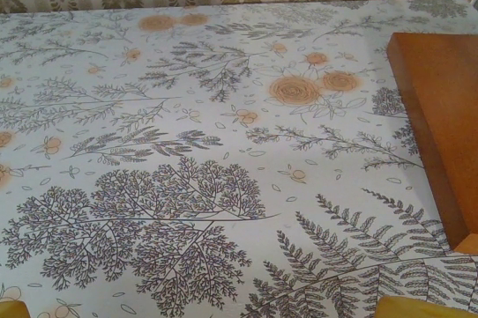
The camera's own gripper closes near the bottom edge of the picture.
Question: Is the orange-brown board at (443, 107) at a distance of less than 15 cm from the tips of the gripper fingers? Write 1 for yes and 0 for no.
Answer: 0

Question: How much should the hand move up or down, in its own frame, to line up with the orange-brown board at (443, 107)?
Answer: up: 2.1 cm

